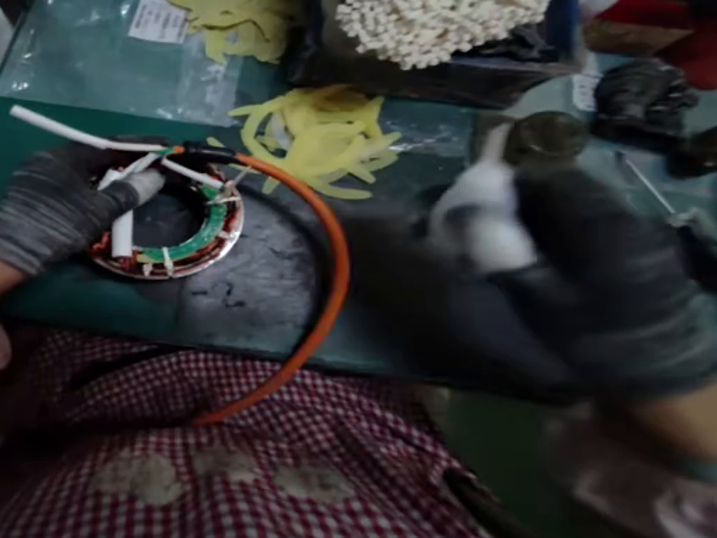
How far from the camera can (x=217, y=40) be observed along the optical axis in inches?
13.33

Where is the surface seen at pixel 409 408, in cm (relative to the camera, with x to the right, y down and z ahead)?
(3.9, 18.1, 53.0)

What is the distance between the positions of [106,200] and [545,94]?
402 mm

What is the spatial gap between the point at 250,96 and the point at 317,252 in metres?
0.182

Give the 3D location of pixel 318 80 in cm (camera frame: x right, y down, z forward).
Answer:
(-2.6, -20.7, 35.8)

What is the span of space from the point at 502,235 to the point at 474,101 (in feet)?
0.811

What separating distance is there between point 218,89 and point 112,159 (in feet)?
0.507

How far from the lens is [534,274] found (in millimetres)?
238

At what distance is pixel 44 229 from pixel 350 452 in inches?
11.28

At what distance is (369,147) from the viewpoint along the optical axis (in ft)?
1.240

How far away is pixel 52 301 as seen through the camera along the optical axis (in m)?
0.277

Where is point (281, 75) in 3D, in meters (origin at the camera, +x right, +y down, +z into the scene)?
(-0.057, -0.221, 0.361)

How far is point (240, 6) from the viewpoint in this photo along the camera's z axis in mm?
336

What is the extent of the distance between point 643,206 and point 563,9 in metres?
0.215

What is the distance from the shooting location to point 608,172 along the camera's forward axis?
18.17 inches

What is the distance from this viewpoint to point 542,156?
1.378 ft

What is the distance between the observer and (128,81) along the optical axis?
11.89 inches

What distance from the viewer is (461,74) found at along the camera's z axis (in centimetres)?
37.4
